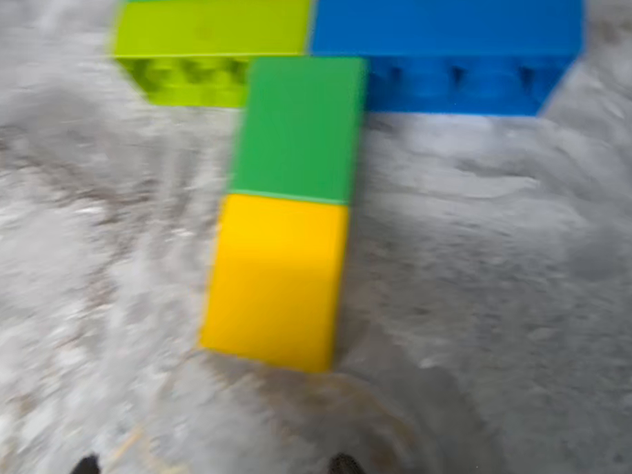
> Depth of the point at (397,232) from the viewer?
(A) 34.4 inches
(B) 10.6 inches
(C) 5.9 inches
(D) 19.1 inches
(C) 5.9 inches
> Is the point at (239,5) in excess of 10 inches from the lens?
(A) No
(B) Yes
(A) No
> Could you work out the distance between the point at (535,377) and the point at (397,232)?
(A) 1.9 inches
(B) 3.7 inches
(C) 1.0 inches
(A) 1.9 inches
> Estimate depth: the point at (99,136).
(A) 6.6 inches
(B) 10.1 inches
(A) 6.6 inches
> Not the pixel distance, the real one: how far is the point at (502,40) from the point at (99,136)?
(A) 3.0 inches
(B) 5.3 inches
(B) 5.3 inches
